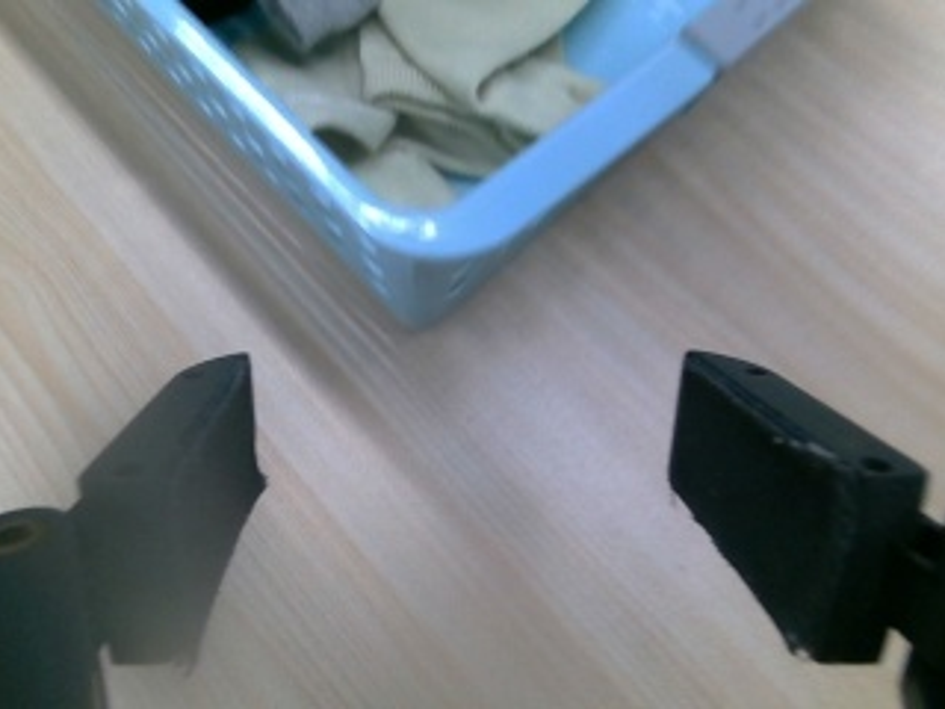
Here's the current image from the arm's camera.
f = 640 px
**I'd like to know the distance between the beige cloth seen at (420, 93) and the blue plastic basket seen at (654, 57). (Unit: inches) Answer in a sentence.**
Going straight from the beige cloth seen at (420, 93) to the blue plastic basket seen at (654, 57) covers 3.2 inches.

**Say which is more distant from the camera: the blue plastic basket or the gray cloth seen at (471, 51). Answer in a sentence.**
In this photo, of the blue plastic basket and the gray cloth seen at (471, 51), the more distant one is the gray cloth.

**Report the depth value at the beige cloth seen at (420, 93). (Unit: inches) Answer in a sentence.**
Relative to the camera, the beige cloth seen at (420, 93) sits at a depth of 7.1 inches.

